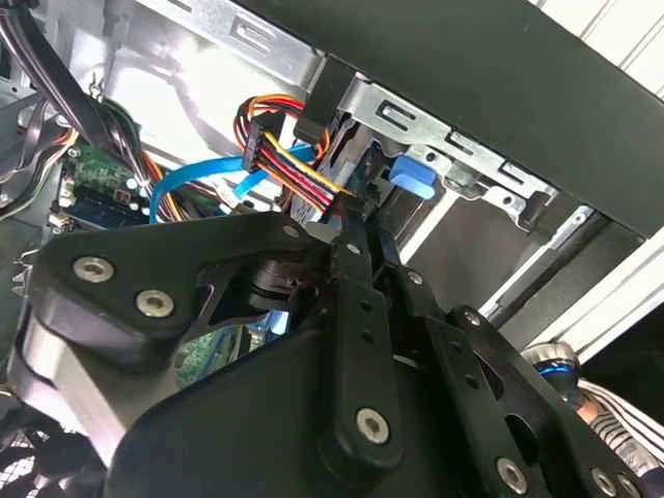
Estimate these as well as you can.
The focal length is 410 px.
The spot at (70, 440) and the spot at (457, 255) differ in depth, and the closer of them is the spot at (457, 255).
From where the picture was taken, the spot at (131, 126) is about 0.225 metres away.
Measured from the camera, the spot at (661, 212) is 0.140 metres away.
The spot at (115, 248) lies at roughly 0.076 metres from the camera.
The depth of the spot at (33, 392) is 0.074 metres.
